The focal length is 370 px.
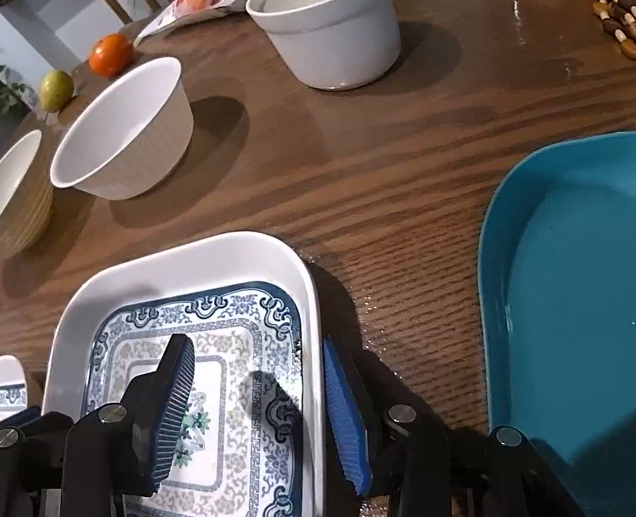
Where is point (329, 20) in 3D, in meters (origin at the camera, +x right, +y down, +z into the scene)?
(0.010, -0.113, 0.153)

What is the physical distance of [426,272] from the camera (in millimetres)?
137

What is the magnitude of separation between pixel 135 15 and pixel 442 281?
1.487 metres

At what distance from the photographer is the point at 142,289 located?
17.0cm

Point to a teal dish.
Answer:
(612,317)

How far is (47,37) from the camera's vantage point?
969mm

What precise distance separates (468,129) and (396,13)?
137mm

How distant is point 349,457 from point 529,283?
3.30 inches

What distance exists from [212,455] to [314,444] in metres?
0.047

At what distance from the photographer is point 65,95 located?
0.404m

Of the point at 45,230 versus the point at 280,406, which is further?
the point at 45,230

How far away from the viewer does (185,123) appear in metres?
0.203

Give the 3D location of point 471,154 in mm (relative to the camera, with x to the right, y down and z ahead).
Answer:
(71, -45, 154)

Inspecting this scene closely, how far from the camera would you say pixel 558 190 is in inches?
4.70

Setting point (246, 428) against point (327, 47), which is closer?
point (246, 428)

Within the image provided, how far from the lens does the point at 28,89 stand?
102.5cm

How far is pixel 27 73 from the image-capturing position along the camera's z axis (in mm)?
972

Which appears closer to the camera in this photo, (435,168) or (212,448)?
(212,448)
